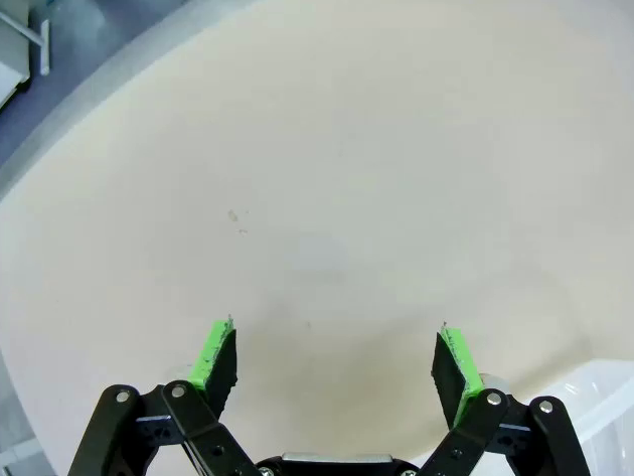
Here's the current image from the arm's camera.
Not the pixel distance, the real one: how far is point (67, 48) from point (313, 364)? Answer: Straight line: 184.7 centimeters.
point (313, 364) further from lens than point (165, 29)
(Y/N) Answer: N.
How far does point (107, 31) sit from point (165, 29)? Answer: It's about 32.6 centimeters.
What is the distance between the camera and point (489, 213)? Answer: Maybe 23.0 centimeters.
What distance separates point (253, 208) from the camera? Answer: Somewhere near 25.4 centimeters.
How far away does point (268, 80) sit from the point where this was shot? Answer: Point (268, 80) sits about 26.5 centimeters away.
